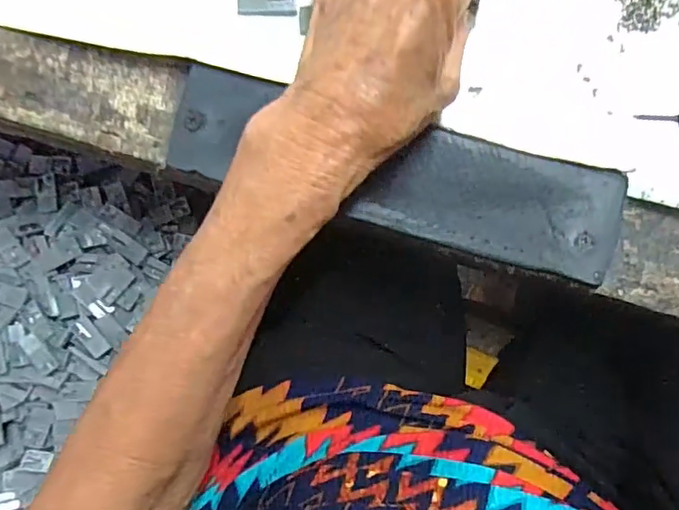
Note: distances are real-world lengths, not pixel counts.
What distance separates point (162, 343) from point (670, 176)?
0.249 metres

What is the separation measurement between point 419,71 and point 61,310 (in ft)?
1.012

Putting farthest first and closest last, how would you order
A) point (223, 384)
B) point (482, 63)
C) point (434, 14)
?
point (482, 63)
point (223, 384)
point (434, 14)

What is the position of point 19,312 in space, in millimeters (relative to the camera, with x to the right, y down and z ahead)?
(-212, 39, 405)

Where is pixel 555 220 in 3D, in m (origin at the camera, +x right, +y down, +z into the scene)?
(0.105, -0.017, 0.258)

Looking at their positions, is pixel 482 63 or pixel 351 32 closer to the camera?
pixel 351 32

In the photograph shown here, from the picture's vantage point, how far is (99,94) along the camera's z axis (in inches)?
11.02

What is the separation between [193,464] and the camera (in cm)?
24.8

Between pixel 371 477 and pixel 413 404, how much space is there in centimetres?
7.4

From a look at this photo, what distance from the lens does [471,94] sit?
27.3cm

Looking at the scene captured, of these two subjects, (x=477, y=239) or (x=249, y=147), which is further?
(x=477, y=239)

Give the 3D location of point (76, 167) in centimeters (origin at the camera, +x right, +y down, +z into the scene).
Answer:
(-18.4, -6.2, 42.9)

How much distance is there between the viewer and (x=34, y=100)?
0.922ft

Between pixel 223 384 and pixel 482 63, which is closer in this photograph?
pixel 223 384

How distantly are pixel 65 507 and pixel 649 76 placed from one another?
327 millimetres

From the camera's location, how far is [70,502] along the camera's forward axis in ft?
0.724

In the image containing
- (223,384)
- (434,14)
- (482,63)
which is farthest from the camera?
(482,63)

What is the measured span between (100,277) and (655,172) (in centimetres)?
35.8

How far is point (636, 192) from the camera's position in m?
0.264

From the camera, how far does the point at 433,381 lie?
0.390 meters

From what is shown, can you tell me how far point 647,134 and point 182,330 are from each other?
0.239m

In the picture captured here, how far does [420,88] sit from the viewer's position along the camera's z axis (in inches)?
8.47

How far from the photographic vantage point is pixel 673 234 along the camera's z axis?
0.878ft
